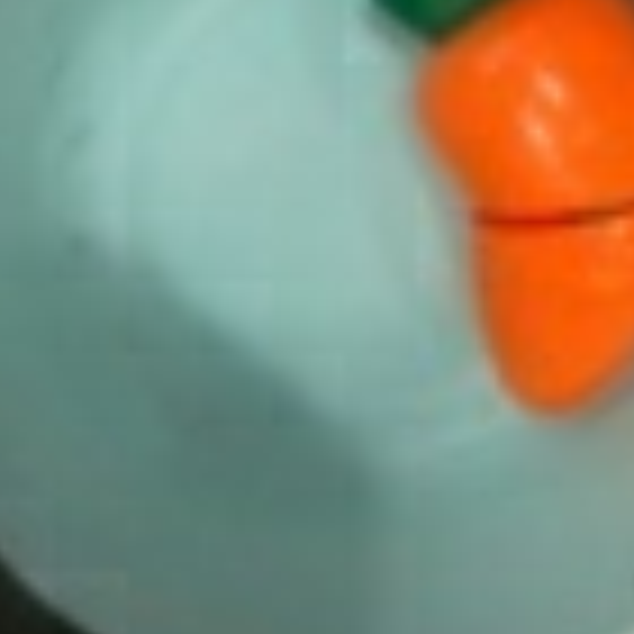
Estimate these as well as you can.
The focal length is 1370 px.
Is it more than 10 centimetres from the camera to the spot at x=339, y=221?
Yes
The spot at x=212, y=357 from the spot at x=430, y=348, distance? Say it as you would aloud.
Four centimetres
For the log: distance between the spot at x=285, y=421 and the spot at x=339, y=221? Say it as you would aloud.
Four centimetres
